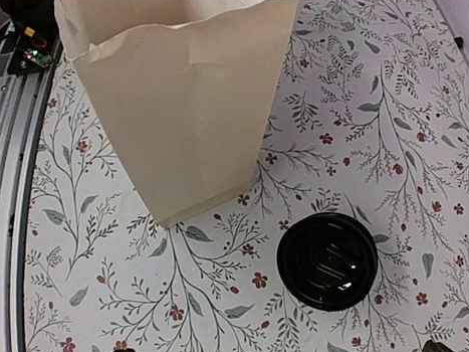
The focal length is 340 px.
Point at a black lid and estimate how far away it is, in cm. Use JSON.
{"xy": [326, 254], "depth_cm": 30.2}
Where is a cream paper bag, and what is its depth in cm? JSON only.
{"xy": [175, 40], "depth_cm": 14.1}
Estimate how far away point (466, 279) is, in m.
0.40
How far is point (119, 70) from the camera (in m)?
0.14
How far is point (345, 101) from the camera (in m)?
0.46
